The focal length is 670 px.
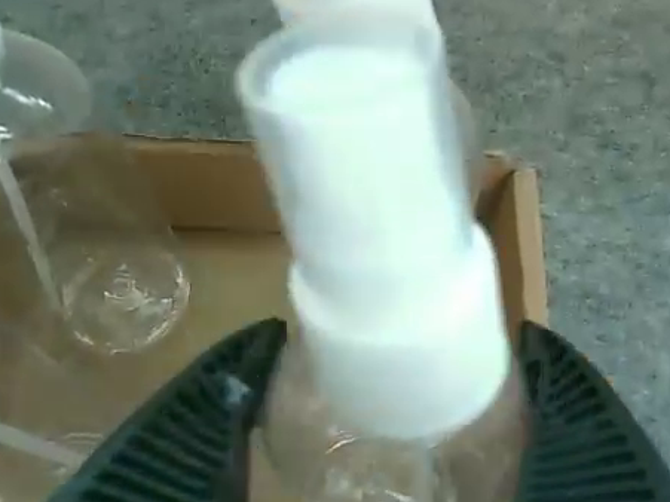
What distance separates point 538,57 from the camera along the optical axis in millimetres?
246

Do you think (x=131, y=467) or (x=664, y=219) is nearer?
(x=131, y=467)

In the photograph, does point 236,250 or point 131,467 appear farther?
point 236,250

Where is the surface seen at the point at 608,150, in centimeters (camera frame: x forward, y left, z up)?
(22.4, -9.3, 3.4)

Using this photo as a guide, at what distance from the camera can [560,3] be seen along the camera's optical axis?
258 millimetres

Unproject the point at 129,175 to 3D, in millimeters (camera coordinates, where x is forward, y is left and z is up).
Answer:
(195, 59, 22)

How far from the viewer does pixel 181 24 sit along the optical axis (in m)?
0.265

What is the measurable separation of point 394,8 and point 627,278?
0.466 ft

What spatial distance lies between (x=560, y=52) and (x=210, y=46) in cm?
13.4

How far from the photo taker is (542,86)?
0.239 m

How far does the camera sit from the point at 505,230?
177mm

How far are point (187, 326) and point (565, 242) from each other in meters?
0.119

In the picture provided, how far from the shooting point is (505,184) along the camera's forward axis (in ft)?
0.592

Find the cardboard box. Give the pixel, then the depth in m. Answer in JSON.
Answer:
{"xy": [523, 242], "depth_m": 0.164}

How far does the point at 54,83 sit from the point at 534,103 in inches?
6.49

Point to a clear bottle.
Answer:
(389, 456)

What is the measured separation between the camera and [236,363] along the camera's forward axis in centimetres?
10.8

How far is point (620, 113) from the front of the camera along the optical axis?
231 millimetres

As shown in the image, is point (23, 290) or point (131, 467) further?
point (23, 290)
